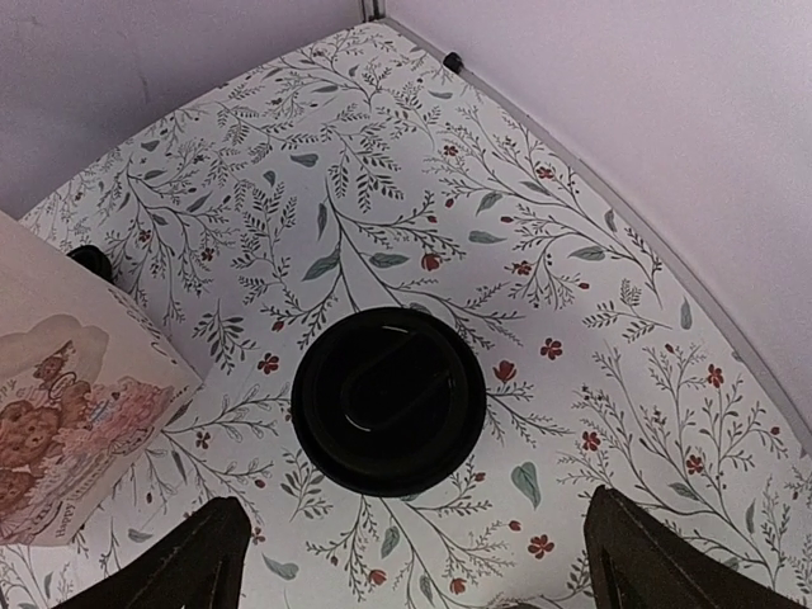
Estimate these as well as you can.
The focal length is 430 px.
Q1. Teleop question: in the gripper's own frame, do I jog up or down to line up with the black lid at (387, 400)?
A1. down

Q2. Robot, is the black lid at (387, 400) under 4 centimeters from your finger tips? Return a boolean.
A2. false

